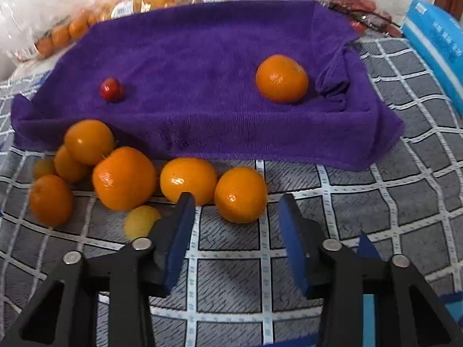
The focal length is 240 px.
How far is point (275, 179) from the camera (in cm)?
15.6
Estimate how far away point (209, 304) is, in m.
0.111
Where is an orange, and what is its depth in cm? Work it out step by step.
Location: (241, 189)
Edges: (240, 167), (240, 223)
Apparent span = 223 - 167 = 56 px
Physical span ≈ 3.3 cm
Depth = focal length × physical span / apparent span = 240 × 3.3 / 56 = 14.1 cm
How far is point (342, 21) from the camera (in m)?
0.230
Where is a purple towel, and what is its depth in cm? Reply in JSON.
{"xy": [185, 64], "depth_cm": 24.1}
